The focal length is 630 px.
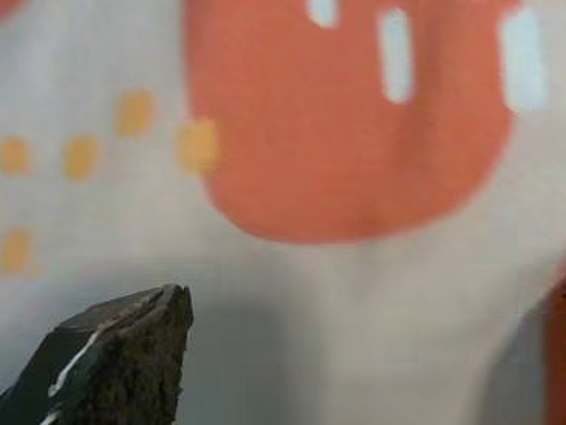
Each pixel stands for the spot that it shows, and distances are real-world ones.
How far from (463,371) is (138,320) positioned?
56 millimetres

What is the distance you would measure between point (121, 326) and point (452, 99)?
0.220 ft

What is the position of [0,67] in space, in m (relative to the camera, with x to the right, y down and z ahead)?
(-0.063, -0.032, 0.146)

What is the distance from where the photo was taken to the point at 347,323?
11.2cm

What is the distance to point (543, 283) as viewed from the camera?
104mm

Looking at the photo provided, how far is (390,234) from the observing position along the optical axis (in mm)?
112

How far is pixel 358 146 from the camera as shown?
4.53 inches

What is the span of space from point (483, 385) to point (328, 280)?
0.033m

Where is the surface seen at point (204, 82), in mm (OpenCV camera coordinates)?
(-15, -25, 126)

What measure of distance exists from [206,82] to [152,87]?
1.2 centimetres

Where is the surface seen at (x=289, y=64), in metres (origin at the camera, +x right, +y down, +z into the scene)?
(0.002, -0.028, 0.122)

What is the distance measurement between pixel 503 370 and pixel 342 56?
0.064 meters

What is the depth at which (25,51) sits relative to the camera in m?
0.145

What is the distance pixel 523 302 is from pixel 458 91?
3.9cm

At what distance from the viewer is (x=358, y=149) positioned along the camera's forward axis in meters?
0.115

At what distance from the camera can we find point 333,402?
11.1 centimetres

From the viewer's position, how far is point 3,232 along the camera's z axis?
0.465ft

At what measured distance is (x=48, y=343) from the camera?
7.9 centimetres
